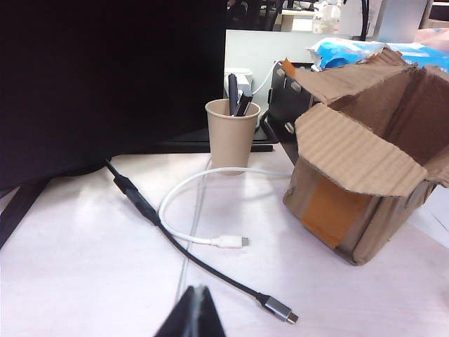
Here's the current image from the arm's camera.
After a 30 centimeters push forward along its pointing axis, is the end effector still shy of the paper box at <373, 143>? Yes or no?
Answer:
No.
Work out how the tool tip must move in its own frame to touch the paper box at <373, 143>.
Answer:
11.5 centimeters right, then 2.0 centimeters down, then 15.5 centimeters forward.
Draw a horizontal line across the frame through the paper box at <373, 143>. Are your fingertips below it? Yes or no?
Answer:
Yes.
